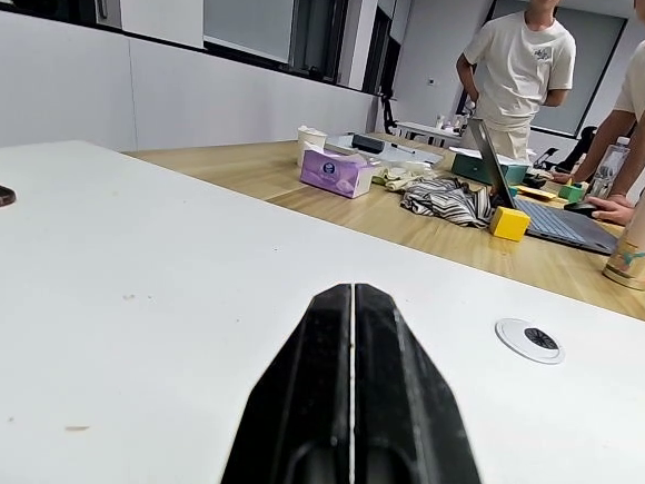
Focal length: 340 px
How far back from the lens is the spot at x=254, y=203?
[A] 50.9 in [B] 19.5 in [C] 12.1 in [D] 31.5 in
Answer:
[B]
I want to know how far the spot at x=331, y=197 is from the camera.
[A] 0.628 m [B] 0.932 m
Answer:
[A]
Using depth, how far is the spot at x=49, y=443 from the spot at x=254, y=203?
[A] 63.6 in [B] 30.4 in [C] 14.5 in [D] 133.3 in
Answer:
[C]
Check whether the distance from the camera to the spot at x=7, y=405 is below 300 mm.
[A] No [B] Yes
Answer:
[B]
